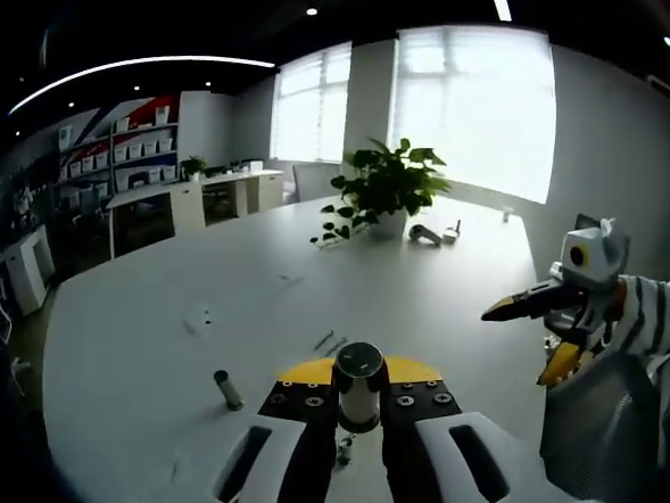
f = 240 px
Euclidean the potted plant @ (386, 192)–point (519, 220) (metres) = 1.3
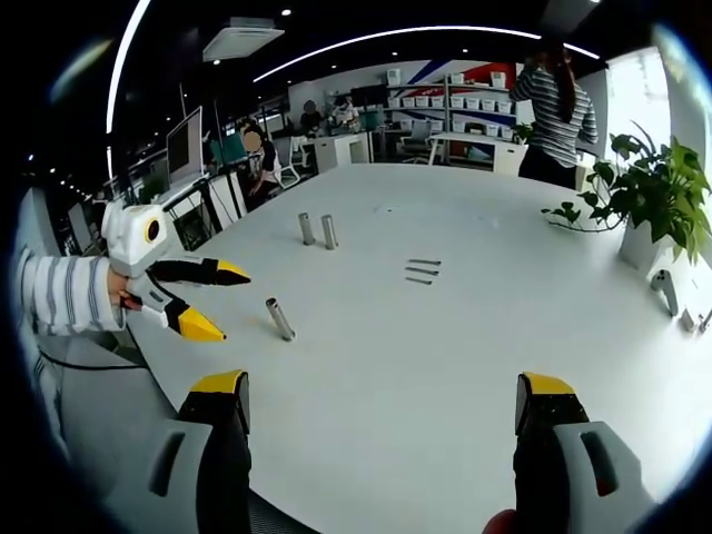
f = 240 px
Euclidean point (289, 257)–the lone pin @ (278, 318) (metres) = 0.2
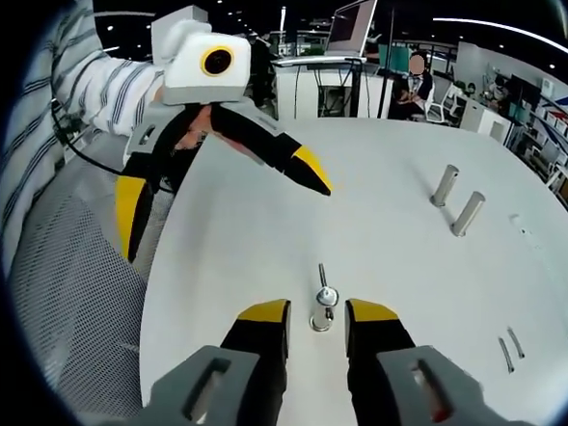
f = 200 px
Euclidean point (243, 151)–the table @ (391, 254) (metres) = 0.2
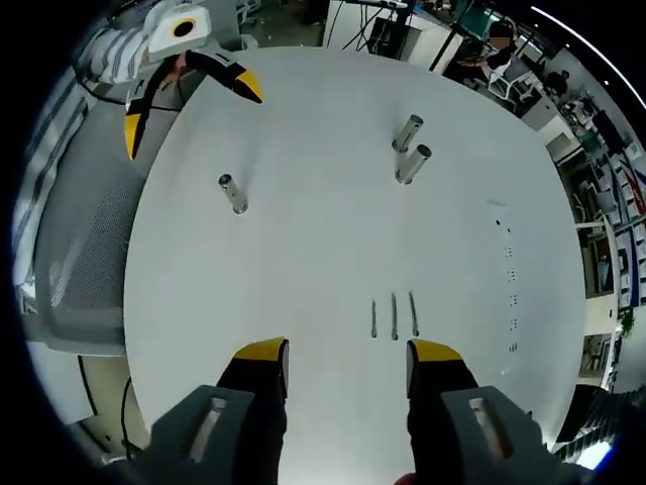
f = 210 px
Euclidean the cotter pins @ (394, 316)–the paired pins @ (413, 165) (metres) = 0.2
